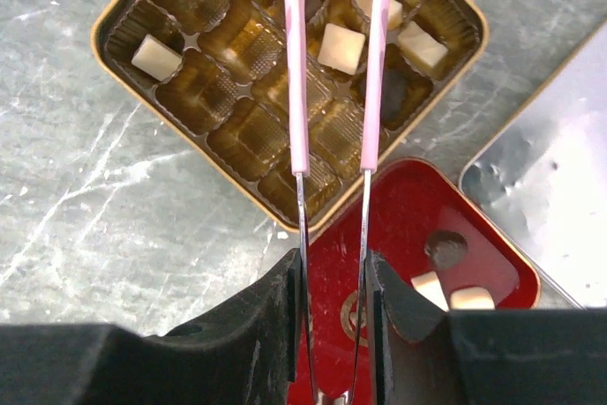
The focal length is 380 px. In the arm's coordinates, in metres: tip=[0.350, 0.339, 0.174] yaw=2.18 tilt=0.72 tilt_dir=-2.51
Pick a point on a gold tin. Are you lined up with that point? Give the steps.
Gold tin: at (221, 101)
Where the gripper would land, going straight down: (347, 203)
Gap right in the picture ~ -0.087 m
Gap up in the picture ~ 0.076 m
Picture right, in the arm's axes = (cos(yaw), sin(yaw)) = (cos(2.18), sin(2.18)) = (-0.572, 0.820)
Picture up, in the arm's axes = (-sin(yaw), cos(yaw)) = (-0.820, -0.572)
Move = gap right * picture right + gap up * picture up = -0.087 * (-0.572, 0.820) + 0.076 * (-0.820, -0.572) = (-0.013, -0.115) m
Target = tip + move = (0.350, 0.339) + (-0.013, -0.115) = (0.337, 0.224) m
Length of the move = sqrt((-0.013)**2 + (-0.115)**2) = 0.116 m
Lined up (within 0.02 m)? 0.116 >= 0.02, so no
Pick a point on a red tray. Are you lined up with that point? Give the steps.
Red tray: at (417, 203)
Where the gripper would land, going straight down: (347, 203)
Gap right in the picture ~ 0.056 m
Gap up in the picture ~ 0.000 m
Picture right, in the arm's axes = (cos(yaw), sin(yaw)) = (cos(2.18), sin(2.18)) = (-0.572, 0.820)
Picture up, in the arm's axes = (-sin(yaw), cos(yaw)) = (-0.820, -0.572)
Move = gap right * picture right + gap up * picture up = 0.056 * (-0.572, 0.820) + 0.000 * (-0.820, -0.572) = (-0.032, 0.046) m
Target = tip + move = (0.350, 0.339) + (-0.032, 0.046) = (0.318, 0.385) m
Length of the move = sqrt((-0.032)**2 + 0.046**2) = 0.056 m
Lined up (within 0.02 m)? 0.056 >= 0.02, so no
